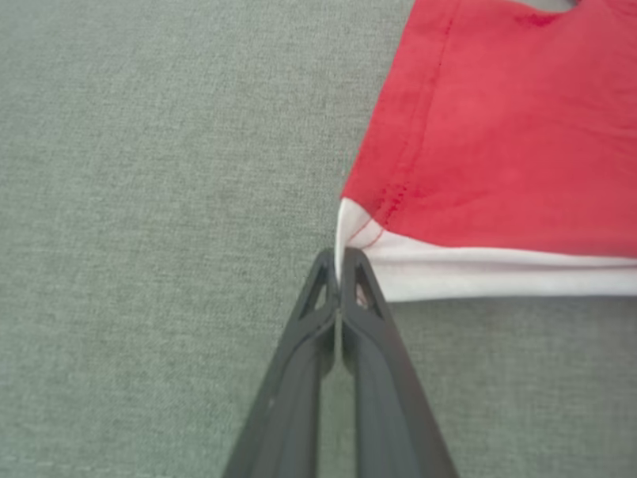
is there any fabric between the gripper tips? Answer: Yes, the tips are pinching a white edge of the fabric.
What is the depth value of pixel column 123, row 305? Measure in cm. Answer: 13.0
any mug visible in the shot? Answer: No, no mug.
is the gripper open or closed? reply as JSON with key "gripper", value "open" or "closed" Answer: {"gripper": "closed"}
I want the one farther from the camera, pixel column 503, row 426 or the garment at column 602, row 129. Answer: garment at column 602, row 129
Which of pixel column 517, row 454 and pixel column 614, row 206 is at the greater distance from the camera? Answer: pixel column 614, row 206
